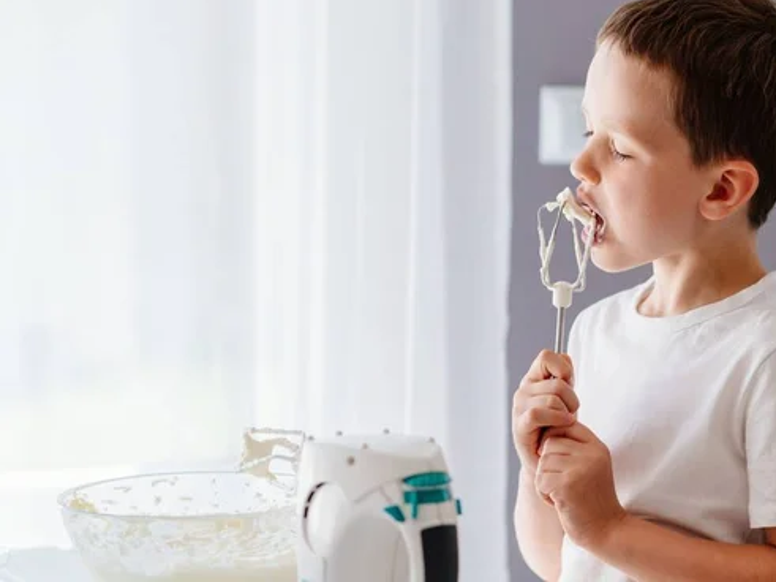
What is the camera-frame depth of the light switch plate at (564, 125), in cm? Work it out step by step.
Edges: (561, 85), (561, 165)
Real size parallel to the image plane ≈ 10.0 cm
Size in pixels = 165 − 85 = 80 px
Focal length ≈ 2070 px
Distance = focal length × real size / size in pixels = 2070 × 10.0 / 80 = 258.8 cm
